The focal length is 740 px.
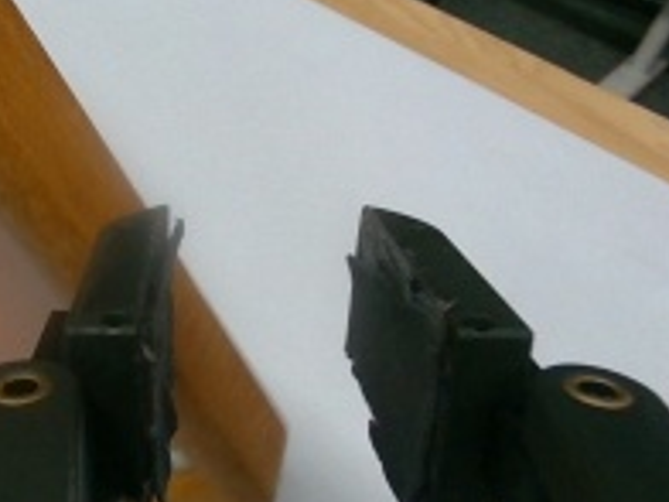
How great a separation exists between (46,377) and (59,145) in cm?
4.6

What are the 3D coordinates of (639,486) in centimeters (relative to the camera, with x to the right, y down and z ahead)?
(2.2, 1.8, 6.2)

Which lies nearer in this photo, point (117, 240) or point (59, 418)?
point (59, 418)

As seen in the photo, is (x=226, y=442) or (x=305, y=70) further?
(x=305, y=70)

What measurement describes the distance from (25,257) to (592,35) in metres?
1.933

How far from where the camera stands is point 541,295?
1.029 feet

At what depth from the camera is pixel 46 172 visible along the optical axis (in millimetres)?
99

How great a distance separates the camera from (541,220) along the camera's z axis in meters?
0.346

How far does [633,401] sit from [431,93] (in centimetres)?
34.1

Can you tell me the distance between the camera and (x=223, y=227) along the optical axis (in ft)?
0.988

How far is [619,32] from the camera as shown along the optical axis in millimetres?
1834

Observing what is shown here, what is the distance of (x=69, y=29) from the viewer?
0.375m

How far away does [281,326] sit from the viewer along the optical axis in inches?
10.78

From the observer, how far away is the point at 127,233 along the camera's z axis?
0.094m

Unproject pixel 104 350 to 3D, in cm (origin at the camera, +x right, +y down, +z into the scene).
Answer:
(-2.3, 1.0, 7.1)

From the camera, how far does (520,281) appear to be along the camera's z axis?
1.041 ft

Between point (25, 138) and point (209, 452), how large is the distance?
0.066 m

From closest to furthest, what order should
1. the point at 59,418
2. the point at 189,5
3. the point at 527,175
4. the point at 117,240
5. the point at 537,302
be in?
1. the point at 59,418
2. the point at 117,240
3. the point at 537,302
4. the point at 527,175
5. the point at 189,5

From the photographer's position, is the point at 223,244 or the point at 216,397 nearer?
the point at 216,397

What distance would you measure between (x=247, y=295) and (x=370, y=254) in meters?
0.180

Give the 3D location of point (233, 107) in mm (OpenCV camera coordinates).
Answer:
(-49, -70, 357)

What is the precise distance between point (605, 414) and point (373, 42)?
0.378 m

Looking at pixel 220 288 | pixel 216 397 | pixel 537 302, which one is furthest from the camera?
pixel 537 302
